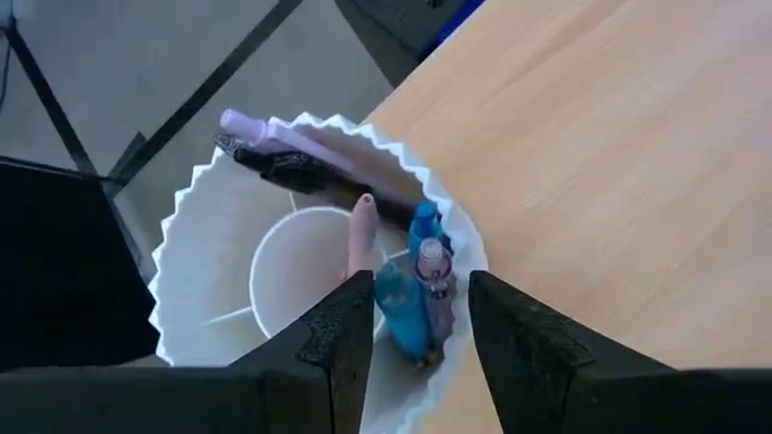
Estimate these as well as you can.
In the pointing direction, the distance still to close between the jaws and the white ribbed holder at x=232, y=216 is 0.06 metres.
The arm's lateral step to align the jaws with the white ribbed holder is 0.08 metres to the left.
